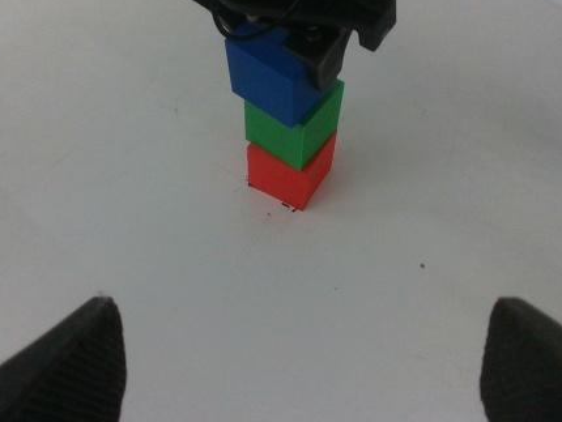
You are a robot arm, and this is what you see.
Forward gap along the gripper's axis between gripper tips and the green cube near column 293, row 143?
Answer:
Estimated 0.286 meters.
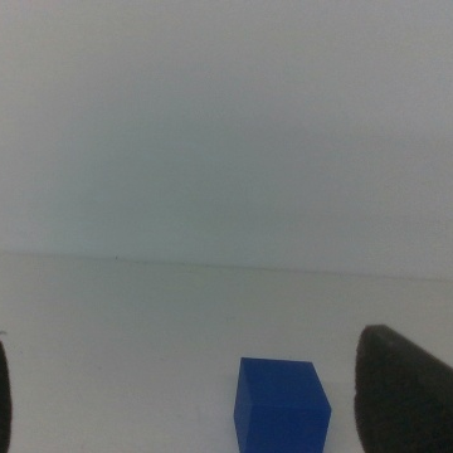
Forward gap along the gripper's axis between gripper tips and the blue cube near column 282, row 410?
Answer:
Estimated 0.186 meters.
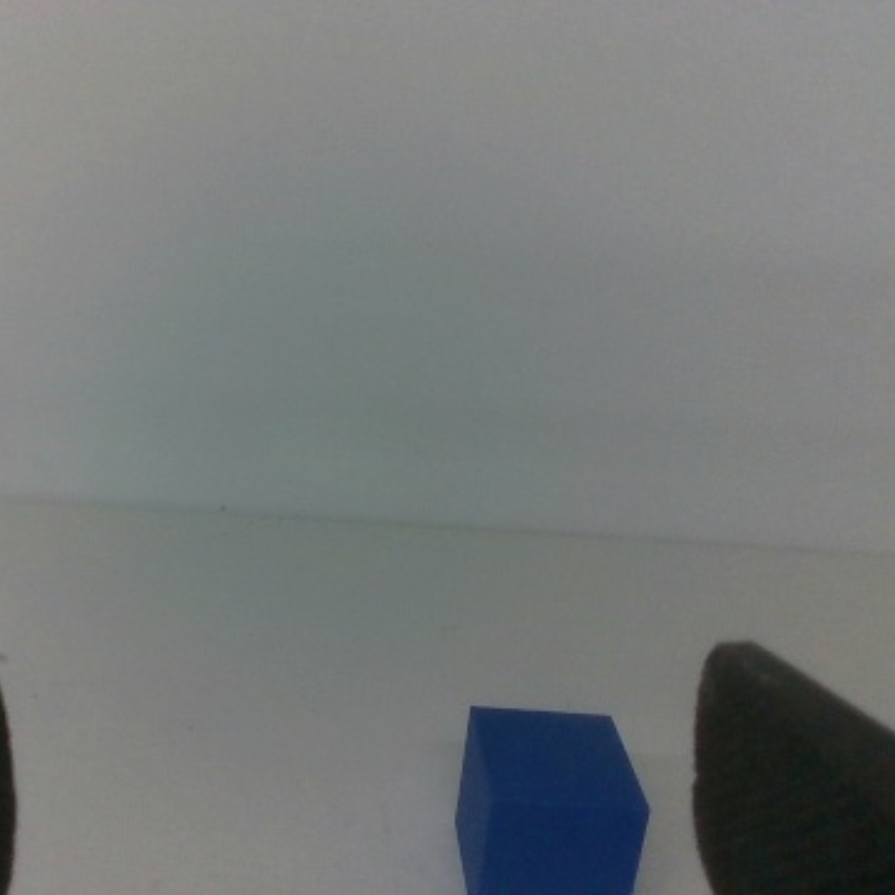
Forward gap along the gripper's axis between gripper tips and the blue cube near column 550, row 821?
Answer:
Estimated 0.186 meters.
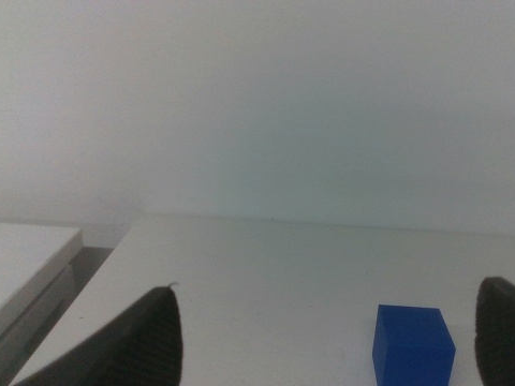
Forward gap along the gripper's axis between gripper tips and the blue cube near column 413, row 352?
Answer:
Estimated 0.185 meters.
